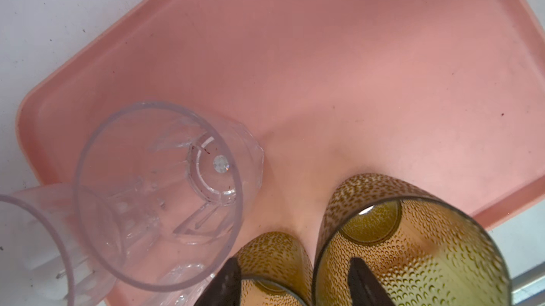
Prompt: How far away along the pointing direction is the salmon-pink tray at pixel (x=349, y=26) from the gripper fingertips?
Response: 14.3 centimetres

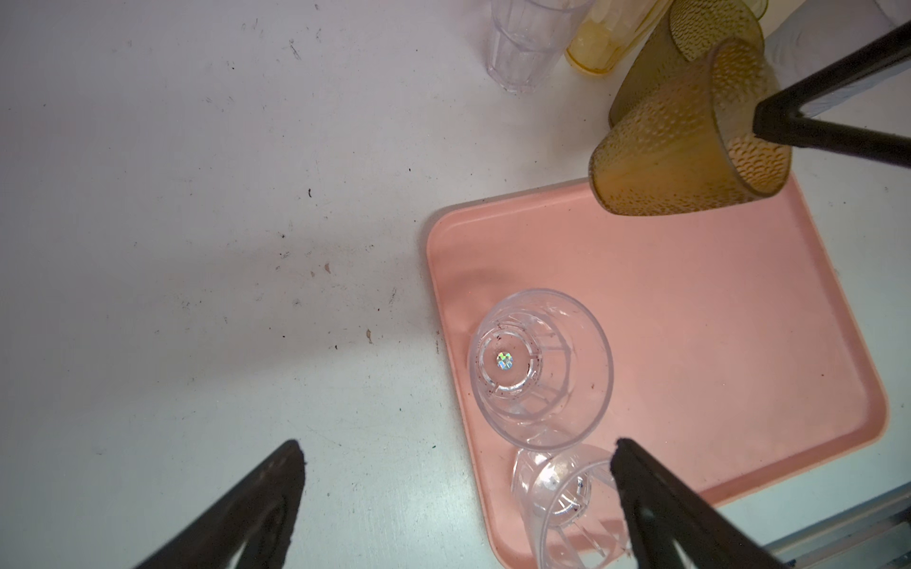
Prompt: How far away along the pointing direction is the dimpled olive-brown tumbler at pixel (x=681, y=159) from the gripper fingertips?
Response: 10.5 centimetres

